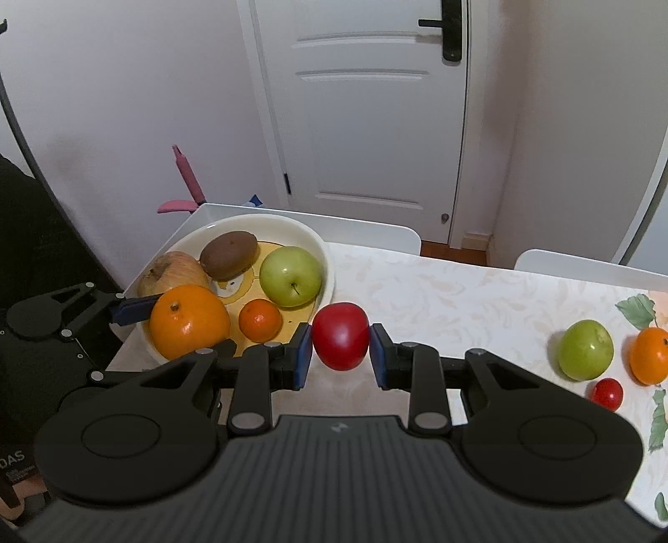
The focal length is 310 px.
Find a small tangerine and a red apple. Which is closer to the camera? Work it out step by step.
Small tangerine: at (260, 319), depth ≈ 24.3 cm
Red apple: at (340, 335), depth ≈ 12.8 cm
Comparison: 12.8 < 24.3
Closer to the camera: red apple
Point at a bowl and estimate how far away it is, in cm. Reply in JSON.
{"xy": [325, 267], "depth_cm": 28.5}
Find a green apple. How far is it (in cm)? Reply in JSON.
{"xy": [585, 349], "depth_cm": 17.7}
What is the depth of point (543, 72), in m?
0.567
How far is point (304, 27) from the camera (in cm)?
89.5
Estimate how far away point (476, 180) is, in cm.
112.2
